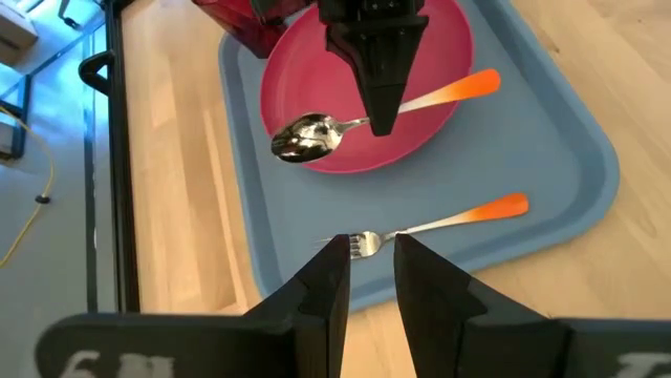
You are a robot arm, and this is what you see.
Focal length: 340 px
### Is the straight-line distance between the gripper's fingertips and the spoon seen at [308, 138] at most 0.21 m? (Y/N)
Y

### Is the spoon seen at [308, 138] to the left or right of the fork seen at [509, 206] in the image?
Left

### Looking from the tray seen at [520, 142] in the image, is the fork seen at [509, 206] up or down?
Down

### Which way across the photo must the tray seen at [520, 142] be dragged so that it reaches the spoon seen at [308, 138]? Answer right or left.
Left

